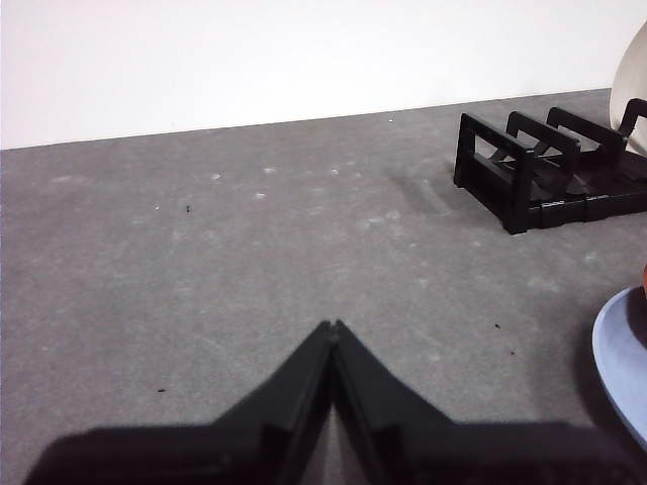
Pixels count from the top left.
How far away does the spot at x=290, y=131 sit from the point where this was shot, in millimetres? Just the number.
687

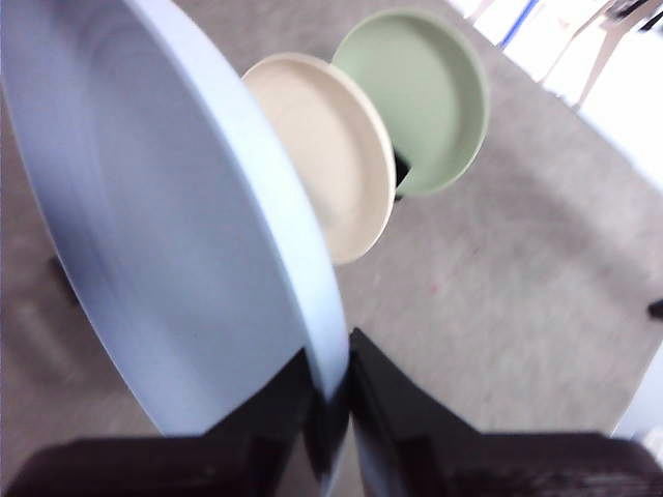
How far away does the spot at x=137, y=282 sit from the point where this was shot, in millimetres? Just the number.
222

